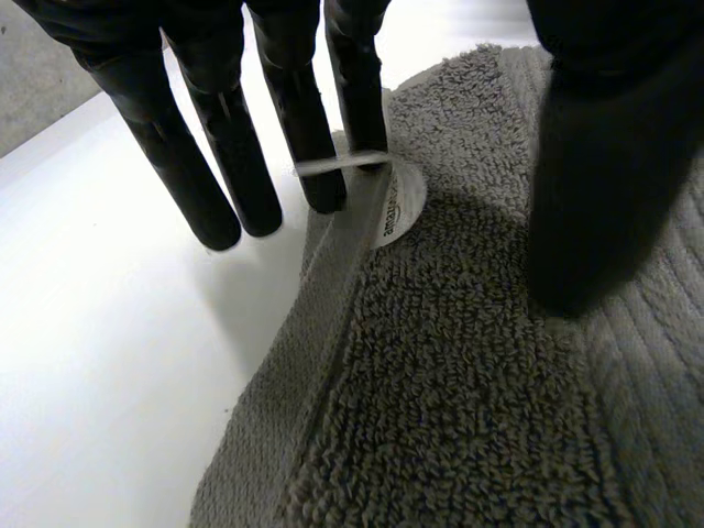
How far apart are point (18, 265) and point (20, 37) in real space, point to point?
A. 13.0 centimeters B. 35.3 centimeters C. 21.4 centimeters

B. 35.3 centimeters

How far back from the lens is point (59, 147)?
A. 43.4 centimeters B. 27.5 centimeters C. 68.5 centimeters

A. 43.4 centimeters

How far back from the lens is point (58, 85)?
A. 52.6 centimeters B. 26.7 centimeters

A. 52.6 centimeters

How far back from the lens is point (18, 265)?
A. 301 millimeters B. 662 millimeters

A. 301 millimeters

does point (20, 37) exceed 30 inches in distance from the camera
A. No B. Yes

A. No

